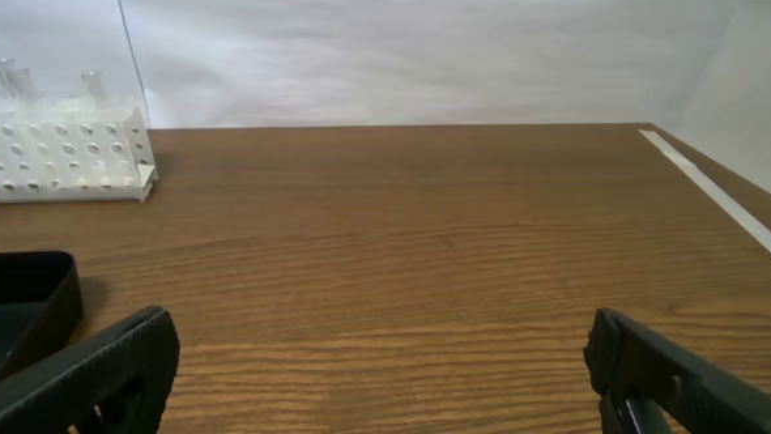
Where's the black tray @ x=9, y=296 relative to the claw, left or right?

left

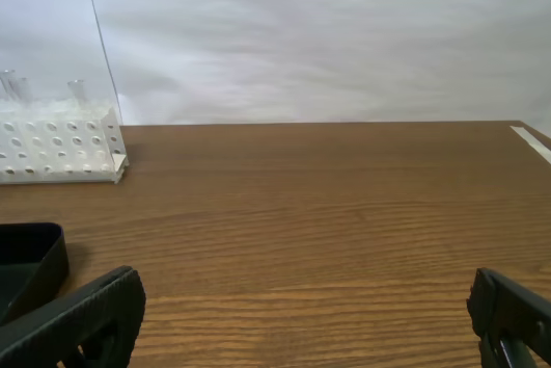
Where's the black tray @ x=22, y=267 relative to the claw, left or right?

left

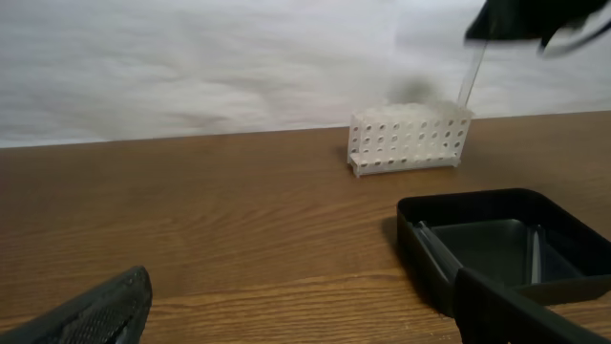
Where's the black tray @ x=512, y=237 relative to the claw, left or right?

right

